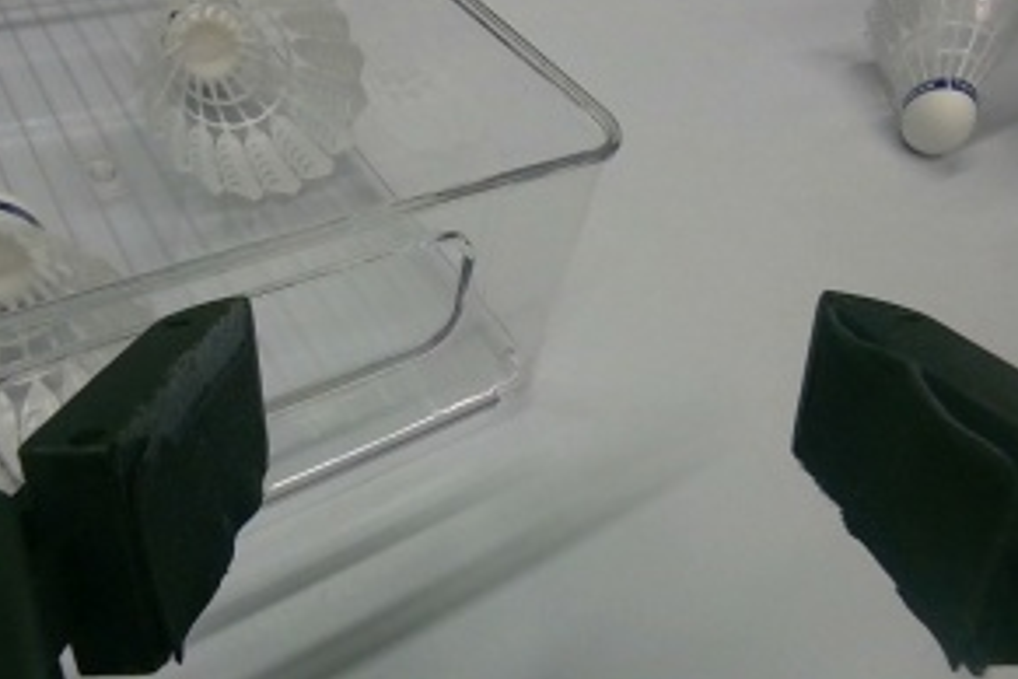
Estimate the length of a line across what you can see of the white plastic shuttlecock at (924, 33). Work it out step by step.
Physical size: about 5.5 cm
Edge pixels: (873, 8), (992, 67)
Size in pixels = sqrt((992 - 873)^2 + (67 - 8)^2) = 133 px
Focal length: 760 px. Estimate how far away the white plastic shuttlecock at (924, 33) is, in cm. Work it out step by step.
Depth = focal length * physical size / size in pixels = 760 * 5.5 / 133 = 31.4 cm
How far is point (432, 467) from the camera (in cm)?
18.5
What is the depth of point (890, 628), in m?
0.176
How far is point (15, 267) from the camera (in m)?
0.175
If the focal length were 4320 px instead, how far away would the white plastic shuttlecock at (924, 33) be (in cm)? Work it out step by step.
Depth = focal length * physical size / size in pixels = 4320 * 5.5 / 133 = 178.6 cm
